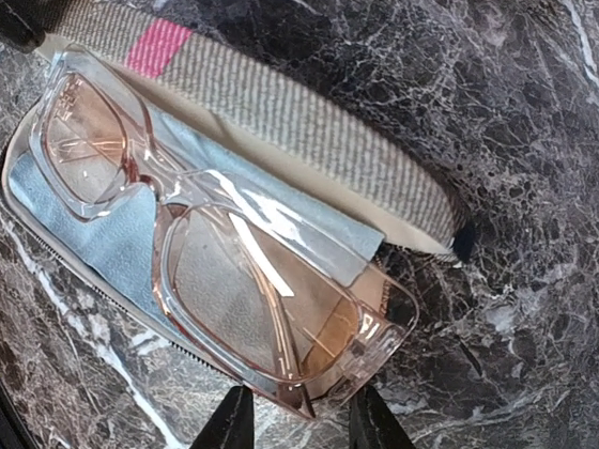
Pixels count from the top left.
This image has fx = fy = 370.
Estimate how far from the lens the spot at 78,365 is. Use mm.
approximately 142 mm
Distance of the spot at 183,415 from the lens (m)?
approximately 0.136 m
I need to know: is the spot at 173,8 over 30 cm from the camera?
no
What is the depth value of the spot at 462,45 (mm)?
approximately 120 mm
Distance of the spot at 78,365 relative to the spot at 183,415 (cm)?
approximately 5.6 cm
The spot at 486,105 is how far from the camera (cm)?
approximately 12.0 cm
